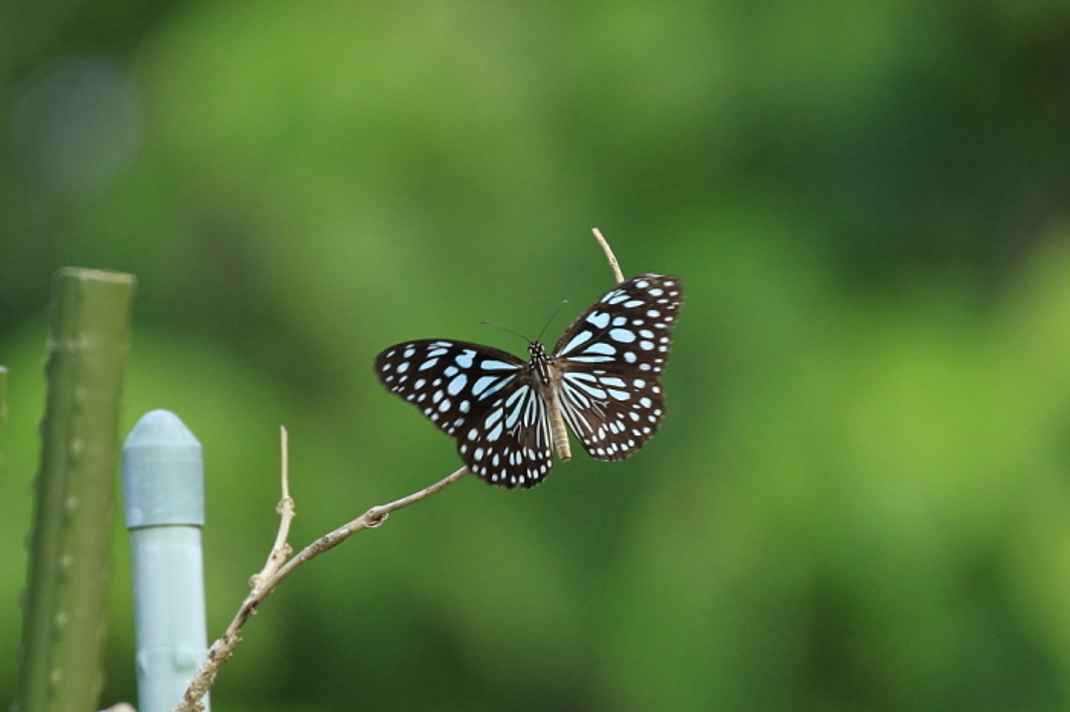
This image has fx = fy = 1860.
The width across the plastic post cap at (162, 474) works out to 2.0 cm.
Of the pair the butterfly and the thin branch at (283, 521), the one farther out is the butterfly.
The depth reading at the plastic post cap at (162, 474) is 45.4 cm.
